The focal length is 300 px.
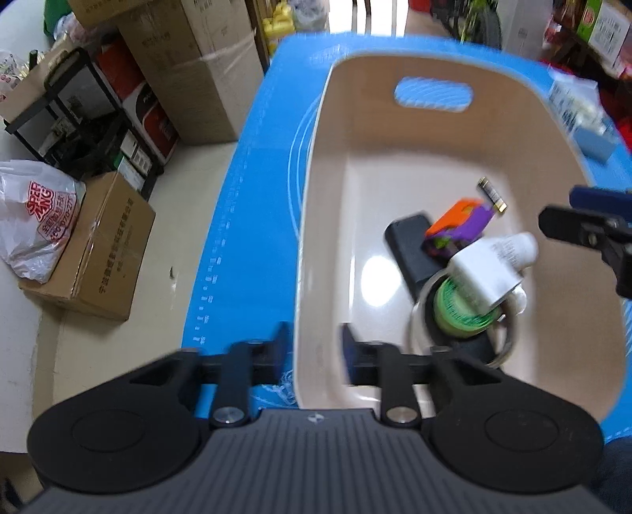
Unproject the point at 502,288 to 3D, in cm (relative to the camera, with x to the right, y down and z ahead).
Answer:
(12.6, 2.0, 17.0)

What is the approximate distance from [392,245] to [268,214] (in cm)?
12.5

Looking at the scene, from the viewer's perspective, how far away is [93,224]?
625 millimetres

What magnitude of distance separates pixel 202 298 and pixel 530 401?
0.27 meters

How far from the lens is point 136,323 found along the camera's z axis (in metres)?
0.74

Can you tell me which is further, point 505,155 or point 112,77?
point 112,77

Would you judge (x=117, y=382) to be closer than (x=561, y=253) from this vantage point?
Yes

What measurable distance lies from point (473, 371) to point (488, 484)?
4.4 cm

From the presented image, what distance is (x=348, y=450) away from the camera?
0.05 m

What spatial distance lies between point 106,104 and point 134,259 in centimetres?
51.0

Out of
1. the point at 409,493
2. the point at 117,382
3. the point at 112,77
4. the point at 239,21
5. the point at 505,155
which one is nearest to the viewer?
the point at 409,493

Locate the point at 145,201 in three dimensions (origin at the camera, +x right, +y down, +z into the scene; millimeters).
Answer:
(-550, -184, 830)

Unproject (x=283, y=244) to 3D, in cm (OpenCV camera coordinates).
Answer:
(-3.0, -1.3, 27.7)

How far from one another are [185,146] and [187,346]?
39.90 inches

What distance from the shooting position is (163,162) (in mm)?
966

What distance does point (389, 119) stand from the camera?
0.27m

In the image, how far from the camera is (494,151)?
270 millimetres

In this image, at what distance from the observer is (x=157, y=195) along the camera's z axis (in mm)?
936

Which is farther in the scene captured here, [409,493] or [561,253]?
[561,253]

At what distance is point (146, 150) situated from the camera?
874 mm

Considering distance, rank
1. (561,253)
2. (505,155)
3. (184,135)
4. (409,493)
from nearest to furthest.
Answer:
(409,493)
(561,253)
(505,155)
(184,135)

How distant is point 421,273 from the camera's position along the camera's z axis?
231mm

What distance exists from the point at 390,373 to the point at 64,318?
1193mm
